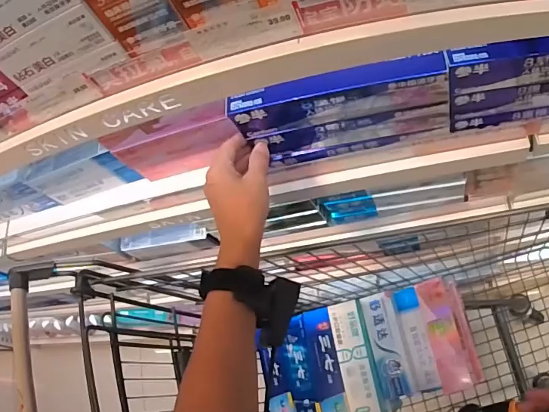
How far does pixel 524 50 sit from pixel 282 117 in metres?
0.253

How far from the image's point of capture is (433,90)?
0.431m

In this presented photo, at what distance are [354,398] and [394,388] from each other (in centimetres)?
7.1

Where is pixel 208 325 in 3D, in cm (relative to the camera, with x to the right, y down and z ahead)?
(-6.1, 10.2, 39.5)

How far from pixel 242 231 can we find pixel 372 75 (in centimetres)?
19.1

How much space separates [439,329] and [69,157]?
0.632 metres

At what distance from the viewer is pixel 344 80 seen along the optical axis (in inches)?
16.85

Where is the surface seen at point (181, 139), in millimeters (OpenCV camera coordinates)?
(-123, -85, 594)

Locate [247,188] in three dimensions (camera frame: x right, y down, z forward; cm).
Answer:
(-2.7, -1.7, 45.5)

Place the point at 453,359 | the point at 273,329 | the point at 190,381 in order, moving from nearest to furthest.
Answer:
the point at 190,381, the point at 273,329, the point at 453,359

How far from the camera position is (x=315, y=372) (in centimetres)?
78.0

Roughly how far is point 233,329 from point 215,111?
0.262 m

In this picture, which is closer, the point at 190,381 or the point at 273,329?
the point at 190,381

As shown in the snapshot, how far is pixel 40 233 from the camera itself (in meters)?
0.705

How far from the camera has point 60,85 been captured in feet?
1.291

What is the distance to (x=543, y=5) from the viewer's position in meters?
0.303

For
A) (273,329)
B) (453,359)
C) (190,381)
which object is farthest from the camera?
(453,359)

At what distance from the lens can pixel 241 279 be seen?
17.07 inches

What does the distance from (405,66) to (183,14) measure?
0.692 feet

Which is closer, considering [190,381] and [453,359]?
[190,381]

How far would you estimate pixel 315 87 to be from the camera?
1.437 ft

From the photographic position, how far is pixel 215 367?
374 millimetres
